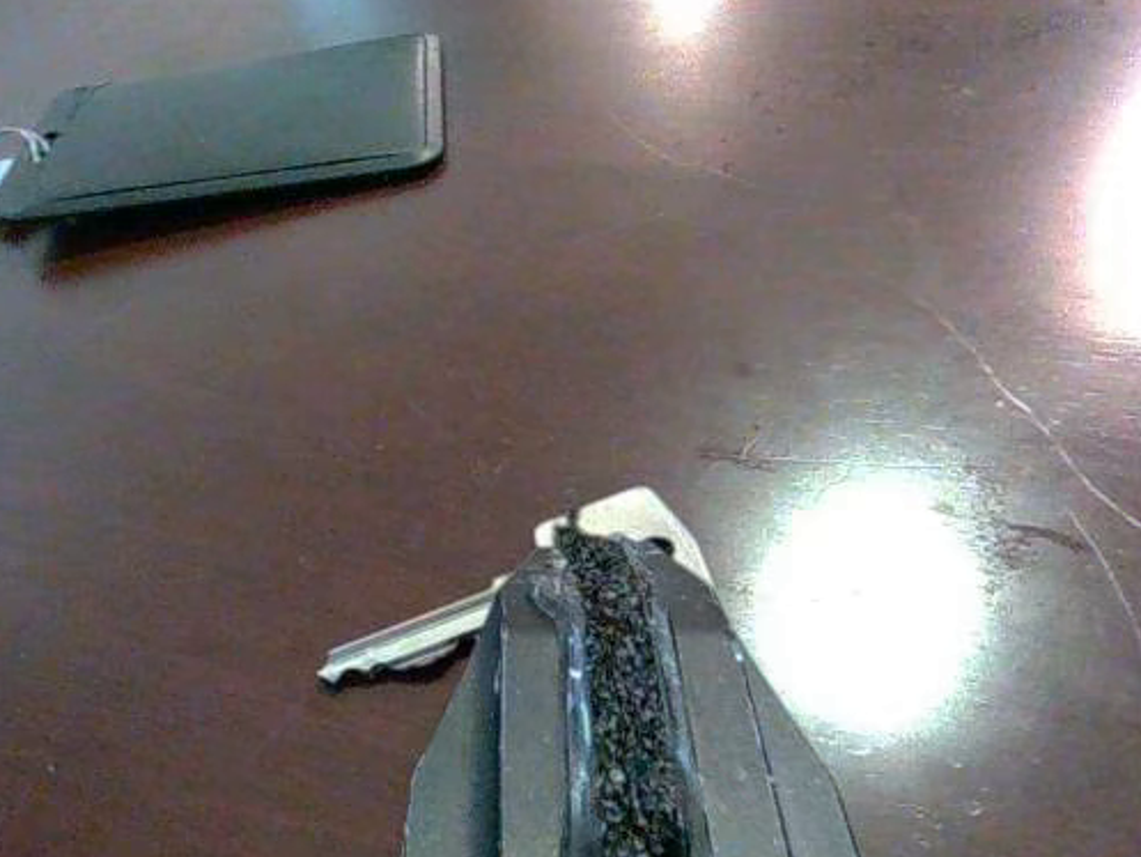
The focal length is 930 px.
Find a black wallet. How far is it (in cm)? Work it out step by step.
Position in the image: (352, 111)
Edge pixels: (46, 148), (441, 101)
Apparent size = sqrt((441 - 46)^2 + (148 - 101)^2) = 398 px
True size: about 10.3 cm
Depth = focal length * true size / apparent size = 930 * 10.3 / 398 = 24.1 cm
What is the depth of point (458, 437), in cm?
15.5
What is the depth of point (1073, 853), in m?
0.099
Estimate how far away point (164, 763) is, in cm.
12.7
